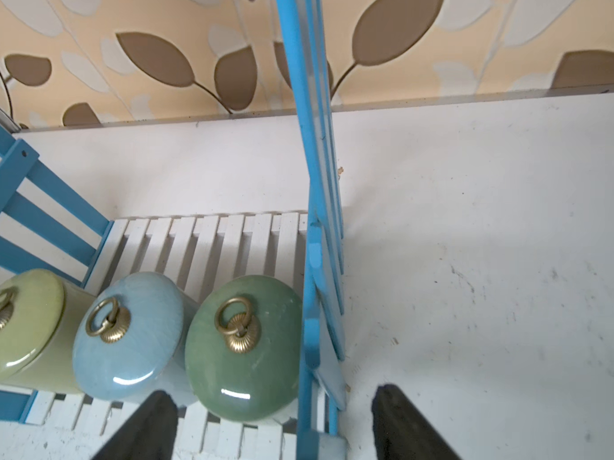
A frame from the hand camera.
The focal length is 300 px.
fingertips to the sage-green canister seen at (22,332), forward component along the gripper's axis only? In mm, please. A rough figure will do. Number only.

103

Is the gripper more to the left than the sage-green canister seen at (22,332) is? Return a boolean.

false

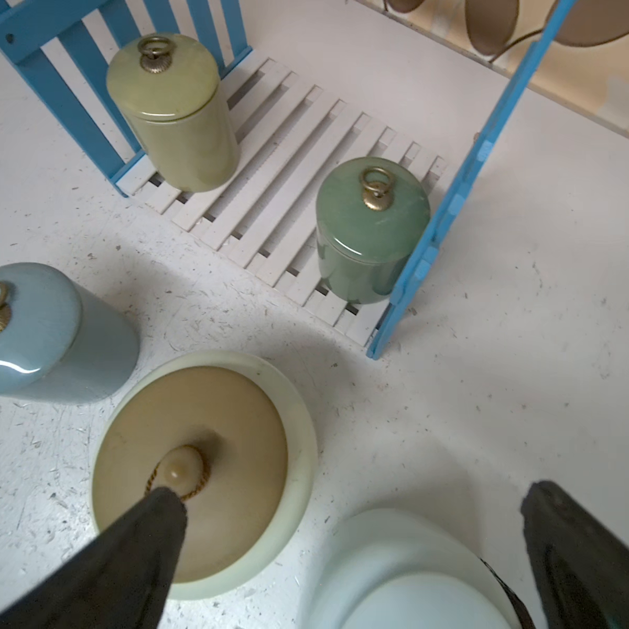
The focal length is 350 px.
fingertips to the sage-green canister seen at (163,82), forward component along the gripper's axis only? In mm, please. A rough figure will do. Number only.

232

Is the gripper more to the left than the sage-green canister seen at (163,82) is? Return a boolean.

false

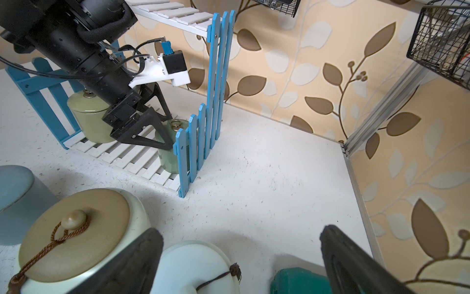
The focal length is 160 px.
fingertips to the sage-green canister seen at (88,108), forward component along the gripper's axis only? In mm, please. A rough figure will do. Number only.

253

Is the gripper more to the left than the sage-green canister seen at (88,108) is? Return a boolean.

false

